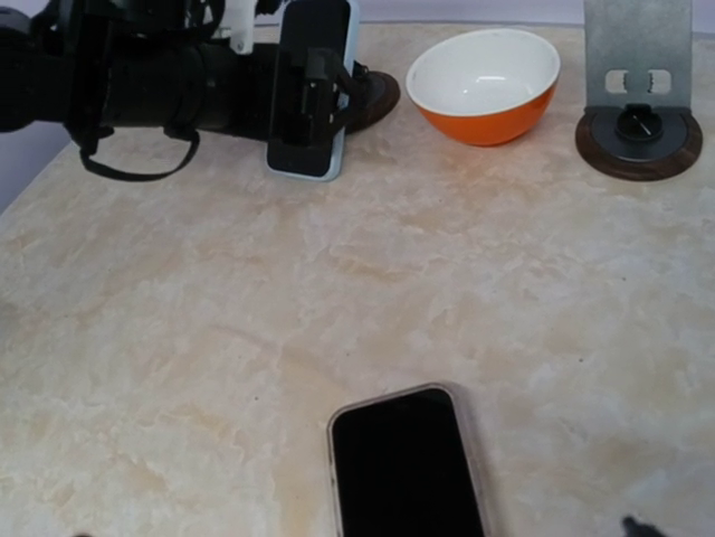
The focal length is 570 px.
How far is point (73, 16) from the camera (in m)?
0.263
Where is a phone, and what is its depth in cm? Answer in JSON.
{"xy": [403, 481], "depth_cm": 28.2}
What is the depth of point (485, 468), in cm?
28.3
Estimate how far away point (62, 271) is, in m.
0.510
